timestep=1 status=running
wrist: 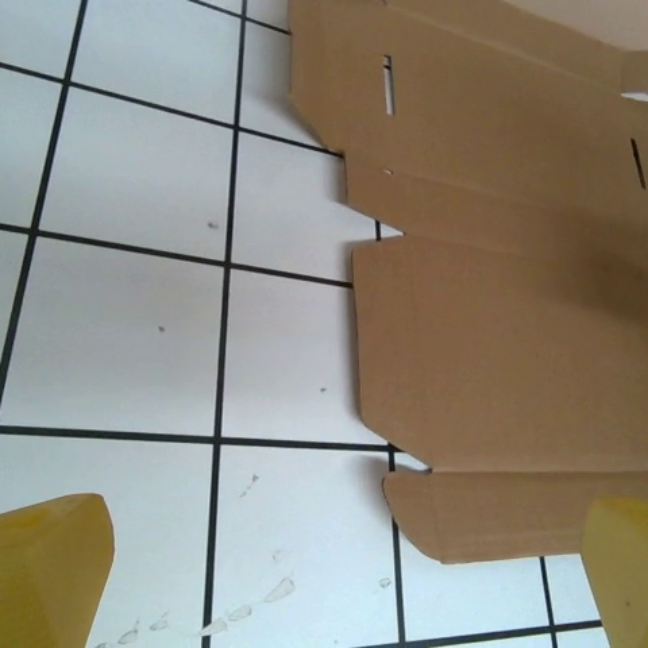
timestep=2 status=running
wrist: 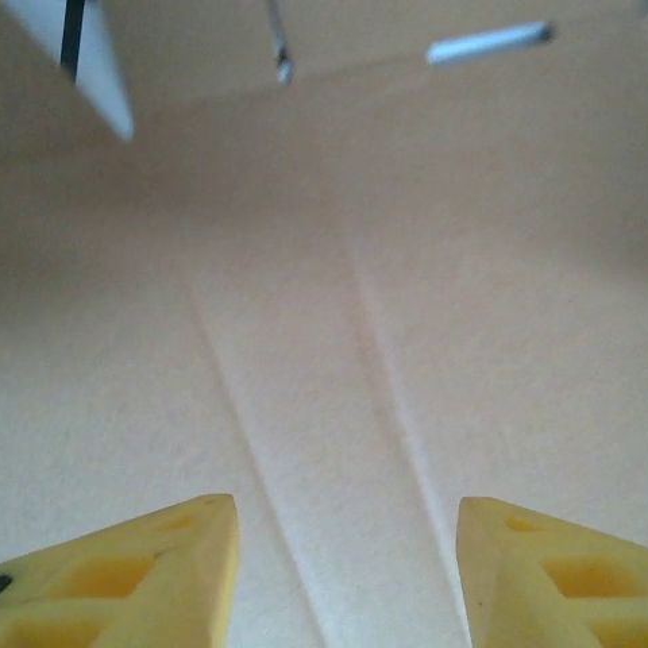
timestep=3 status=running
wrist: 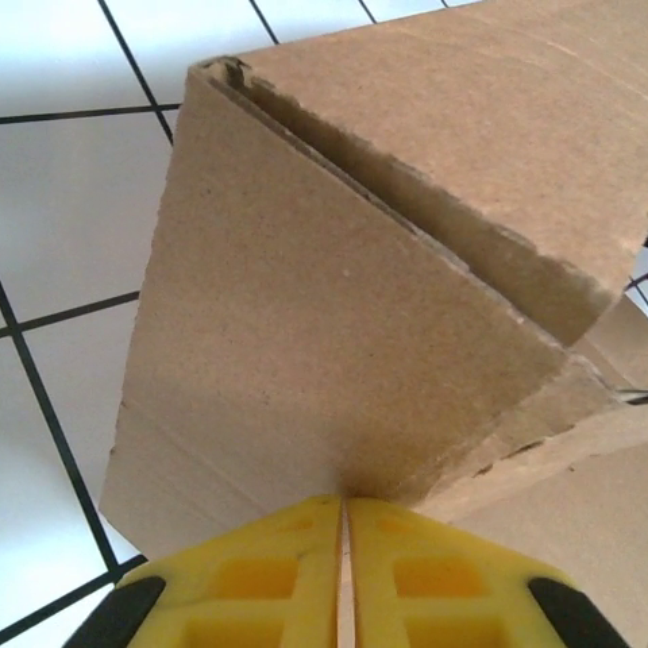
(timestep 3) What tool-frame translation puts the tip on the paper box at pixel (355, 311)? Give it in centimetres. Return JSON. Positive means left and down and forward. {"left_cm": -0.1, "down_cm": -4.3, "forward_cm": -0.5}
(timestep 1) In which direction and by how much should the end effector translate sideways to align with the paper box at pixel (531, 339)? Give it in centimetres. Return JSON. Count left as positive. {"left_cm": -13.4}
